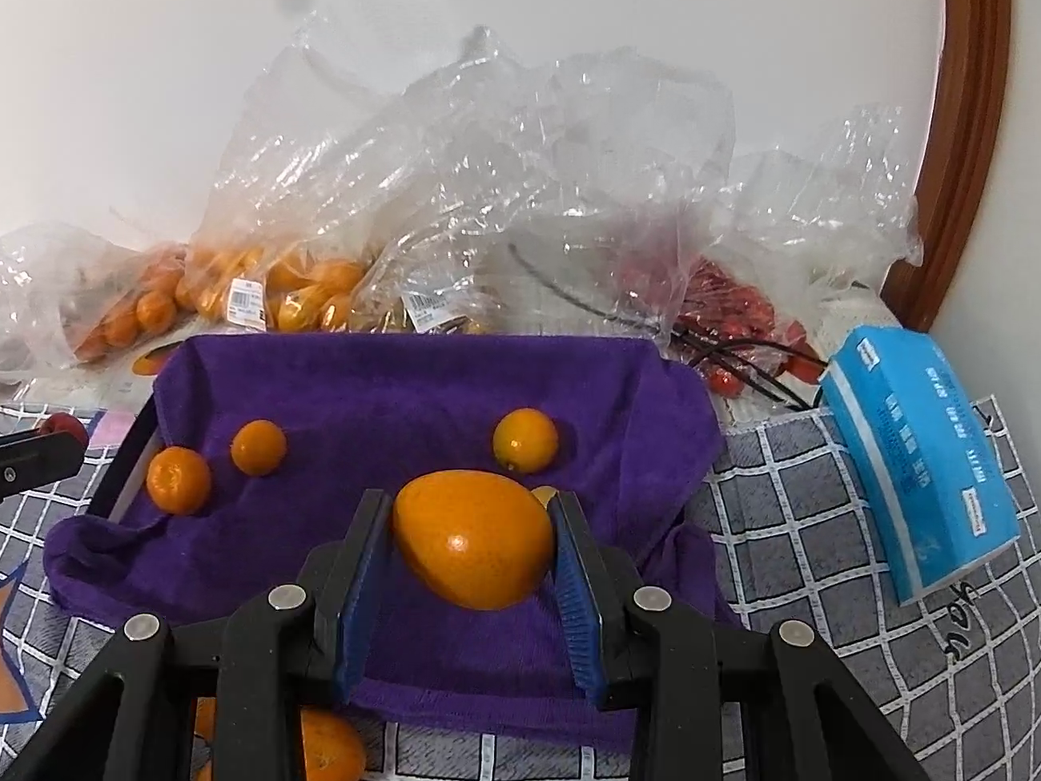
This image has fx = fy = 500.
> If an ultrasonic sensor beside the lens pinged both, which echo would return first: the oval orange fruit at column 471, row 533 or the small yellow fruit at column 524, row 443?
The oval orange fruit.
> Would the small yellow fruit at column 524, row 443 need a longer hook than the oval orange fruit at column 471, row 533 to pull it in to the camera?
Yes.
